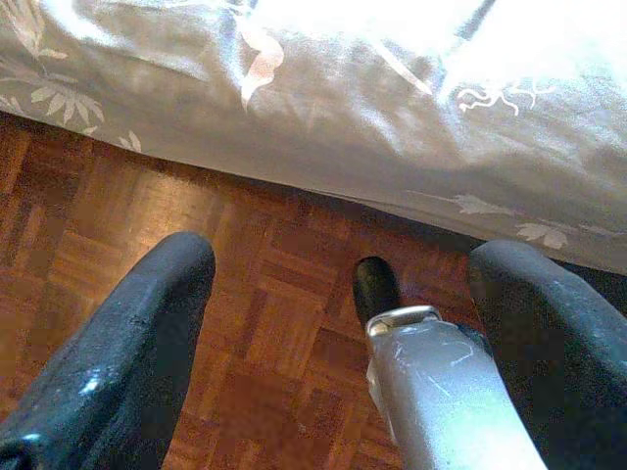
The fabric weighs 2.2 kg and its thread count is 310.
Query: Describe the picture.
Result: Two dark gripper fingers and a silver object with a black tip are seen above a brown parquet floor, beside shiny pale fabric with a leafy pattern.
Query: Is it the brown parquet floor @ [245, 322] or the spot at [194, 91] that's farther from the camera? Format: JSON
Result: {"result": "brown parquet floor @ [245, 322]"}
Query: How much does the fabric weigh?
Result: 2.2 kg
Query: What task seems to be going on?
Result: Unclear; gripper held over the floor
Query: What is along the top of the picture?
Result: Shiny patterned fabric
